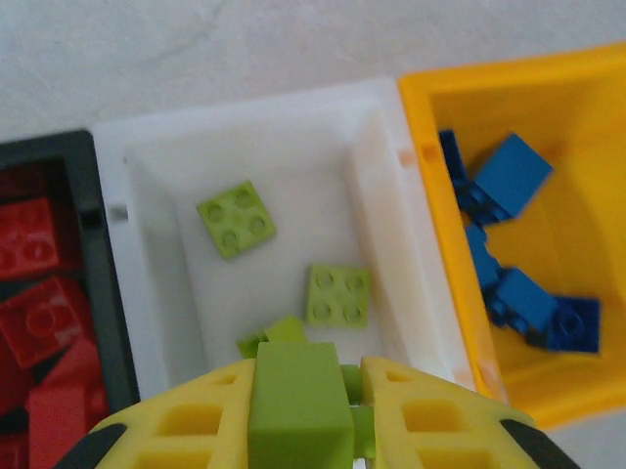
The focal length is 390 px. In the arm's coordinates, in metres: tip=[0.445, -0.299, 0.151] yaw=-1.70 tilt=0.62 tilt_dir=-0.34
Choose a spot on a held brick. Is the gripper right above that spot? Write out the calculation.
Held brick: pixel (298, 420)
Spot straight below the gripper: (310, 380)
Error right in the image ~ -0.007 m
Error up in the image ~ -0.001 m
Image right, in the arm's axes = (cos(yaw), sin(yaw)) = (cos(-1.70), sin(-1.70)) = (-0.129, -0.992)
Image up, in the arm's axes = (-sin(yaw), cos(yaw)) = (0.992, -0.129)
Move = error right * image right + error up * image up = -0.007 * (-0.129, -0.992) + (-0.001) * (0.992, -0.129) = (0.000, 0.007) m
New position = tip + move = (0.445, -0.299) + (0.000, 0.007) = (0.445, -0.292) m
Distance to move = sqrt(0.000**2 + 0.007**2) = 0.007 m
Lined up (within 0.02 m)? 0.007 < 0.02, so yes
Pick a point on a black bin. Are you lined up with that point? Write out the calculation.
Black bin: pixel (59, 147)
Spot straight below the gripper: (310, 380)
Error right in the image ~ -0.085 m
Error up in the image ~ 0.074 m
Image right, in the arm's axes = (cos(yaw), sin(yaw)) = (cos(-1.70), sin(-1.70)) = (-0.129, -0.992)
Image up, in the arm's axes = (-sin(yaw), cos(yaw)) = (0.992, -0.129)
Move = error right * image right + error up * image up = -0.085 * (-0.129, -0.992) + 0.074 * (0.992, -0.129) = (0.084, 0.075) m
New position = tip + move = (0.445, -0.299) + (0.084, 0.075) = (0.529, -0.224) m
Distance to move = sqrt(0.084**2 + 0.075**2) = 0.113 m
Lined up (within 0.02 m)? 0.113 >= 0.02, so no
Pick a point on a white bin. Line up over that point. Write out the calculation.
White bin: pixel (254, 112)
Spot straight below the gripper: (310, 380)
Error right in the image ~ -0.015 m
Error up in the image ~ 0.090 m
Image right, in the arm's axes = (cos(yaw), sin(yaw)) = (cos(-1.70), sin(-1.70)) = (-0.129, -0.992)
Image up, in the arm's axes = (-sin(yaw), cos(yaw)) = (0.992, -0.129)
Move = error right * image right + error up * image up = -0.015 * (-0.129, -0.992) + 0.090 * (0.992, -0.129) = (0.091, 0.003) m
New position = tip + move = (0.445, -0.299) + (0.091, 0.003) = (0.536, -0.296) m
Distance to move = sqrt(0.091**2 + 0.003**2) = 0.091 m
Already lined up (within 0.02 m)? 0.091 >= 0.02, so no
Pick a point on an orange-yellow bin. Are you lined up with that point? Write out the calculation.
Orange-yellow bin: pixel (509, 73)
Spot straight below the gripper: (310, 380)
Error right in the image ~ 0.093 m
Error up in the image ~ 0.114 m
Image right, in the arm's axes = (cos(yaw), sin(yaw)) = (cos(-1.70), sin(-1.70)) = (-0.129, -0.992)
Image up, in the arm's axes = (-sin(yaw), cos(yaw)) = (0.992, -0.129)
Move = error right * image right + error up * image up = 0.093 * (-0.129, -0.992) + 0.114 * (0.992, -0.129) = (0.101, -0.107) m
New position = tip + move = (0.445, -0.299) + (0.101, -0.107) = (0.546, -0.406) m
Distance to move = sqrt(0.101**2 + (-0.107)**2) = 0.147 m
Lined up (within 0.02 m)? 0.147 >= 0.02, so no
